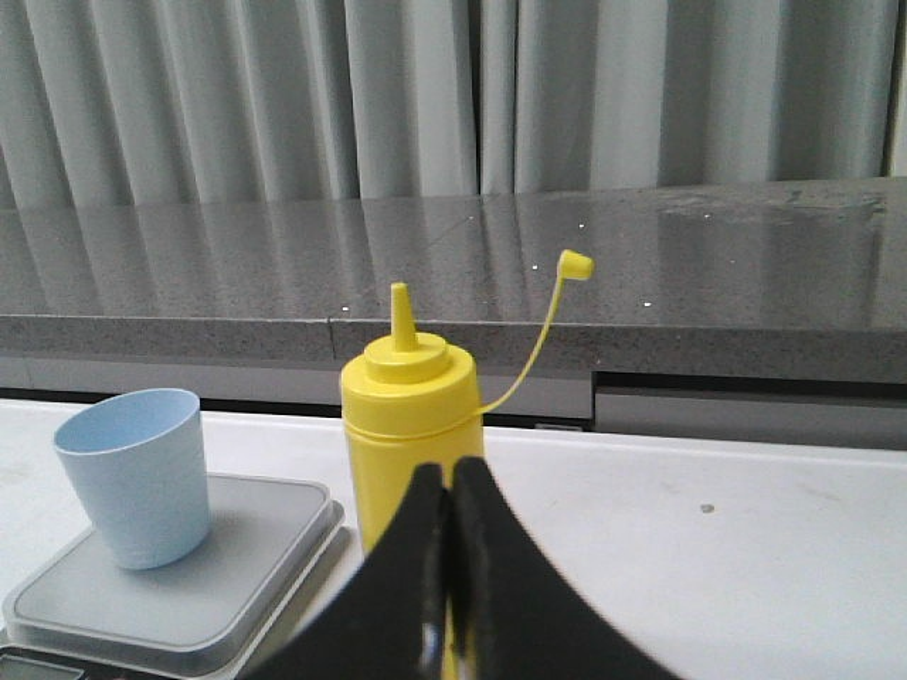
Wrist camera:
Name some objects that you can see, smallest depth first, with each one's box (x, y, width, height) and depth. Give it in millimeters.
- light blue cup: [54, 388, 156, 182]; 368 mm
- gray kitchen scale: [0, 475, 346, 205]; 412 mm

